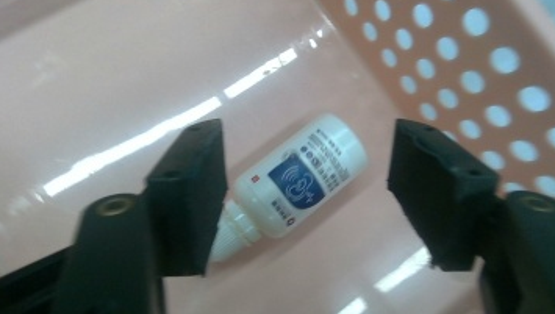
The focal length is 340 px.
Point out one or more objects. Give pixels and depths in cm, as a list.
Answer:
- little white dropper bottle (291, 186): 14.2 cm
- pink basket (460, 66): 12.0 cm

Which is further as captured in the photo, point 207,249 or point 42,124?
point 42,124

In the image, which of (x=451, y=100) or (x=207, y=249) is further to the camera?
(x=451, y=100)

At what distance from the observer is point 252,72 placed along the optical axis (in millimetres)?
169

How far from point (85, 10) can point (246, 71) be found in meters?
0.084

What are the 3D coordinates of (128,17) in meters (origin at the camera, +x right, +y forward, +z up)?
(-0.073, 0.170, 0.068)

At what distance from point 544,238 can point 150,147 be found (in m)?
0.149

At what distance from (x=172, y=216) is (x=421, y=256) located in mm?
126

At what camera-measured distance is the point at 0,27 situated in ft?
0.541

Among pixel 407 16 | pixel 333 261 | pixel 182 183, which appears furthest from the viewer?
pixel 333 261

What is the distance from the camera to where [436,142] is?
9.2cm

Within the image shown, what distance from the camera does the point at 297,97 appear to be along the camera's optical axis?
16.7 centimetres

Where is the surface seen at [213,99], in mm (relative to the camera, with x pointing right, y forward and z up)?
(-31, 166, 28)

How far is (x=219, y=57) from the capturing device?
16.9cm

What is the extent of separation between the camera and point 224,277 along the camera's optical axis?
152mm

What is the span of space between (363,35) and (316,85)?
0.032m

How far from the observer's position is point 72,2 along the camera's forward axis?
170 millimetres

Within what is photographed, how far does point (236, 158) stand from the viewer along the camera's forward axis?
0.161 meters
